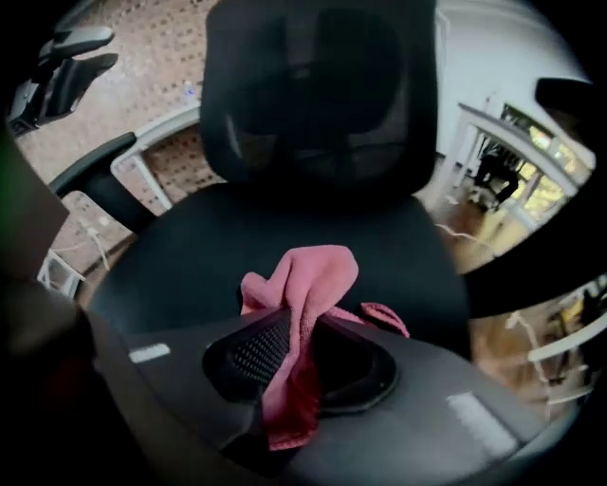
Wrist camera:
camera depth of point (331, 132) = 195 millimeters
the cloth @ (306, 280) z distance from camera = 110 millimeters
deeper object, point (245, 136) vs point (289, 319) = point (245, 136)
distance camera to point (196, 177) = 1060 millimeters
